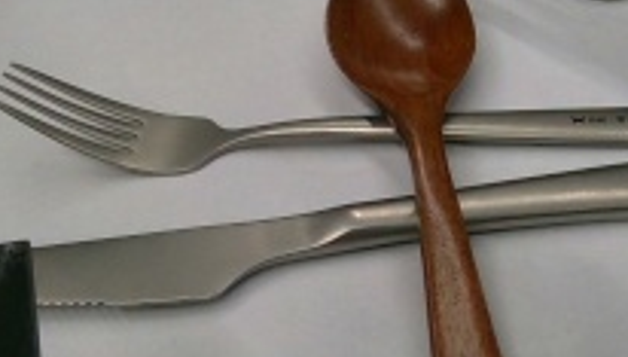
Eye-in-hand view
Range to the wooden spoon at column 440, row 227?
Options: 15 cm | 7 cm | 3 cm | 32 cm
15 cm
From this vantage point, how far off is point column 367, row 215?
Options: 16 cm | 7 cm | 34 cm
16 cm
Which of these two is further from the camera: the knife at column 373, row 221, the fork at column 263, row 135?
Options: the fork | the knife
the fork
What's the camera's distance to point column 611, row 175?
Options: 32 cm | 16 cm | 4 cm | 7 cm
16 cm
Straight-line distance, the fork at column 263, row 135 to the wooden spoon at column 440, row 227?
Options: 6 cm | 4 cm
6 cm
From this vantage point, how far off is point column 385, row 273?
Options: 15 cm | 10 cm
15 cm
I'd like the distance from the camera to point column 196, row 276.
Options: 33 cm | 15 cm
15 cm
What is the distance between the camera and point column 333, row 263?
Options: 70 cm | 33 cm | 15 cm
15 cm
